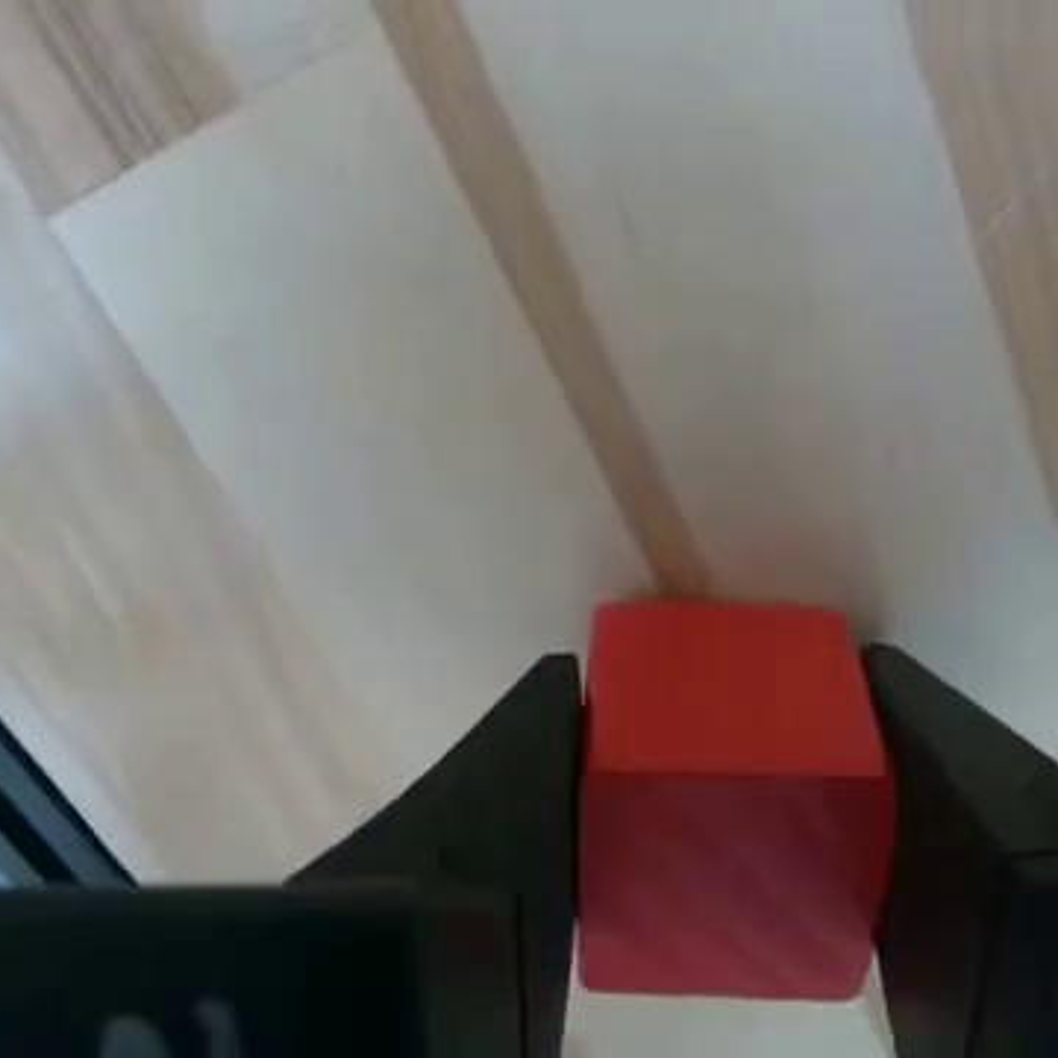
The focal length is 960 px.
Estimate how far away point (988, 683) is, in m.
0.108
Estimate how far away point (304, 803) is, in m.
0.130
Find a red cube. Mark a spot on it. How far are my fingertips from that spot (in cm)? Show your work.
Where the fingertips would meet: pixel (691, 697), depth: about 10.9 cm
Red cube: pixel (724, 789), depth: about 8.2 cm
Ahead = object depth - fingertip depth = 8.2 - 10.9 = -2.7 cm
Right of the fingertips: about 0.0 cm
Down from the fingertips: about 0.3 cm
Distance = sqrt(ahead^2 + right^2 + down^2) = sqrt((-2.7)^2 + 0.0^2 + 0.3^2) = 2.7 cm
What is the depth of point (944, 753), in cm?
7.8
